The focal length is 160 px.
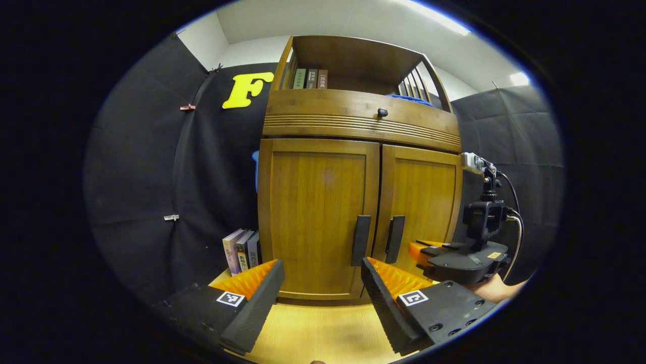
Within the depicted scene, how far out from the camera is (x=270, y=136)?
0.358 meters

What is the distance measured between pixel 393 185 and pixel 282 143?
285 mm

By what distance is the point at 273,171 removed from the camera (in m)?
0.359

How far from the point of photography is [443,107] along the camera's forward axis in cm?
38.6

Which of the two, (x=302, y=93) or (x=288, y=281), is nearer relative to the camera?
(x=302, y=93)

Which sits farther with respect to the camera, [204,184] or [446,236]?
[204,184]

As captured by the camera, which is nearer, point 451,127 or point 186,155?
point 451,127

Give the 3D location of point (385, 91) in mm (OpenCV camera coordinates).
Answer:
(359, -603, 731)

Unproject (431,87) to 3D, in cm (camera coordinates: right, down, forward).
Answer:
(98.7, -99.9, 95.5)

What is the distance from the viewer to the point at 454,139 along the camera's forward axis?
1.131 ft

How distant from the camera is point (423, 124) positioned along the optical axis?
35.1 centimetres

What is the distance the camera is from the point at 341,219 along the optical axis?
37.3cm

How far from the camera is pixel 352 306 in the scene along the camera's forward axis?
43.7 cm

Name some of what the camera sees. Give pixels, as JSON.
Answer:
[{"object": "light wooden tabletop", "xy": [318, 328]}]

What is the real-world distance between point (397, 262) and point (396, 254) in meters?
0.078

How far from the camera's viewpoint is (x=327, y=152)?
1.173 feet

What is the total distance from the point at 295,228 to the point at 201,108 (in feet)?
3.265

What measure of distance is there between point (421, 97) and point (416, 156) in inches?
17.38
